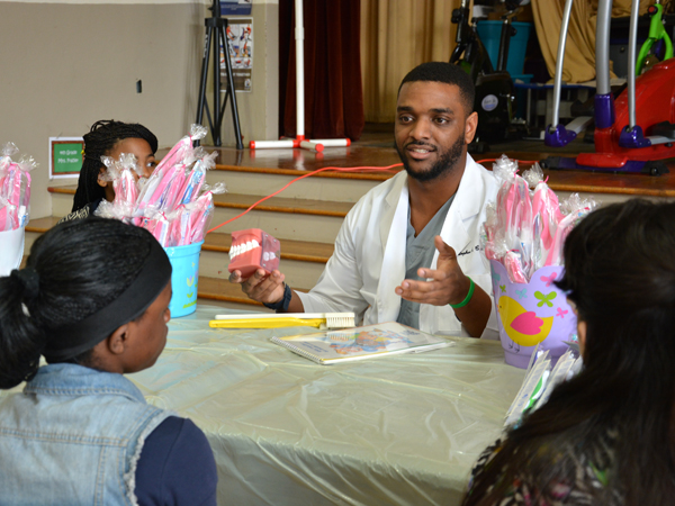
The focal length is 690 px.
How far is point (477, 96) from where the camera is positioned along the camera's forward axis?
438 centimetres

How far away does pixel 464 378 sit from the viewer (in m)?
1.25

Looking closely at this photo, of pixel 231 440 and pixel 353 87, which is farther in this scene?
pixel 353 87

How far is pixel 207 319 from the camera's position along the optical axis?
1614 mm

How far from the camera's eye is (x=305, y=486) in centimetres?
100

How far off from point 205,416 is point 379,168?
2527 millimetres

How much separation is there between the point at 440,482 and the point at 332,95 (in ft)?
15.2

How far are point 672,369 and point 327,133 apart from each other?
4.90 m

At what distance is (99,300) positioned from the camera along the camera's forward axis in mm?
792

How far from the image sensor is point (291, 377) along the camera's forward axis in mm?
1248

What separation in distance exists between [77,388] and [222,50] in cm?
414

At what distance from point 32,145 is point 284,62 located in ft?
7.74

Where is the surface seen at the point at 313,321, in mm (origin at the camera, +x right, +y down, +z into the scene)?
(-55, 156, 1575)

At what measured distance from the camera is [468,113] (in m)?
1.95

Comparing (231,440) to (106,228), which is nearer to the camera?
(106,228)

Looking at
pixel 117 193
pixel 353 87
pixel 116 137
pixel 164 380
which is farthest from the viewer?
pixel 353 87

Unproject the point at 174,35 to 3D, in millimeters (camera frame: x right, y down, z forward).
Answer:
(-1060, -1420, 4477)

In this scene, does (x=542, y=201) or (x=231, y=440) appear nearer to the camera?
(x=231, y=440)

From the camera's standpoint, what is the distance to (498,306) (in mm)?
1316

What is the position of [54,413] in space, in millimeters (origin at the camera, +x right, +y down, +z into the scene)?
(-324, 183, 785)

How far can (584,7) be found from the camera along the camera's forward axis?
5312 mm

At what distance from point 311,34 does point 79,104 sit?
6.75 feet

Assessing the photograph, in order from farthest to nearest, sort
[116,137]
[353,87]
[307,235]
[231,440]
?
[353,87] → [307,235] → [116,137] → [231,440]
